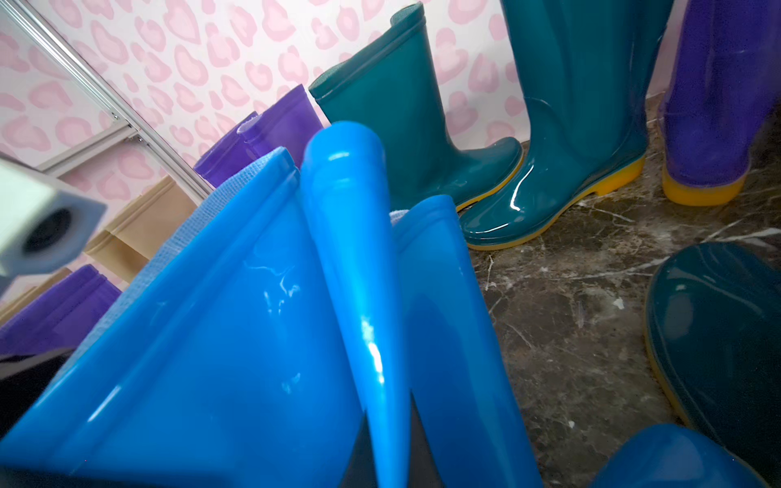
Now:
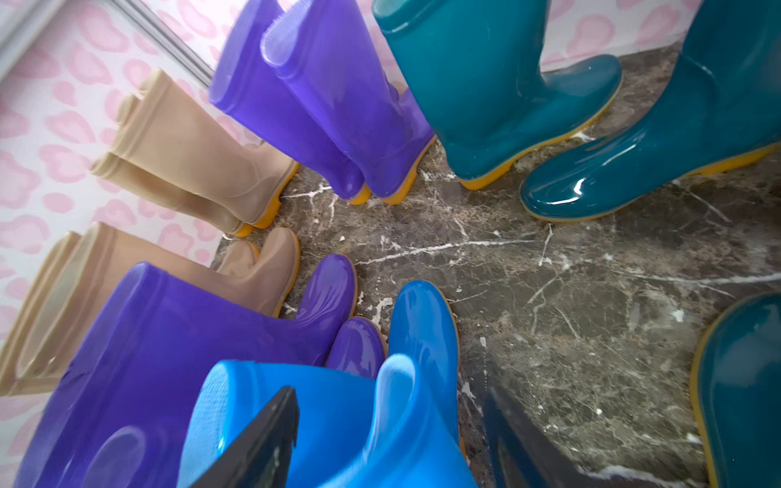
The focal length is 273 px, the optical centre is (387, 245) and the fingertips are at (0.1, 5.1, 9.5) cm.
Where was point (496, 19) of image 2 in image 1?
[394, 92]
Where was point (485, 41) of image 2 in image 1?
[391, 106]
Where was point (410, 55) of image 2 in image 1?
[338, 113]
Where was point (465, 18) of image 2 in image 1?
[372, 89]
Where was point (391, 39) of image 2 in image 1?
[322, 104]
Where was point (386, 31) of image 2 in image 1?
[318, 98]
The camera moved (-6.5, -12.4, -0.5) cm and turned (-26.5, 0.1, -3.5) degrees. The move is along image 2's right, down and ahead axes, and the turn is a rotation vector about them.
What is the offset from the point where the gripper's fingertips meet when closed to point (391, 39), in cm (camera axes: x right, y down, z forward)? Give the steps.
In image 1: (322, 104)
Lens distortion: small
Without the rotation = (322, 104) rotated by (26.5, -0.1, 3.5) degrees = (307, -135)
Shift in y = -135 − 39 = -174 px
Pixels from centre = -135 − 245 = -380 px
Depth = (focal length × move down − pixels from centre × move ahead) ÷ shift = (273 × (-12.4) − (-380) × (-0.5)) ÷ (-174) = (-3385.2 − 190) ÷ (-174) = -3575.2 ÷ (-174) = 20.5 cm
Right of the camera ≈ 0.3 cm
Down from the camera ≈ -14.4 cm
From the fingertips = (right, down, depth) − fingertips = (0.3, -14.4, 20.5) − (0.1, 5.1, 9.5) = (0.2, -19.5, 11.0) cm
Between the fingers? no
